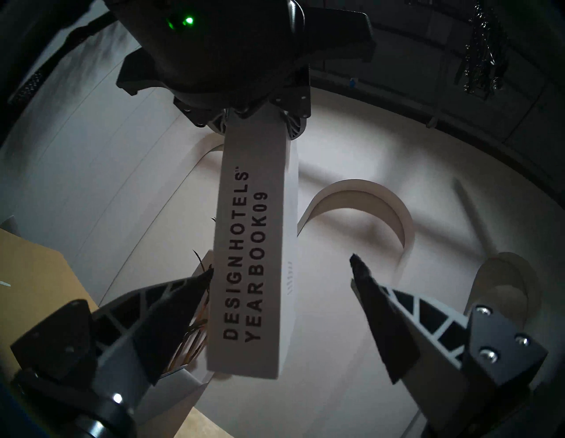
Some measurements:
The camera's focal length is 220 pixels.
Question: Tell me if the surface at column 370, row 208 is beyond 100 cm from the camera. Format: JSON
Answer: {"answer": true}

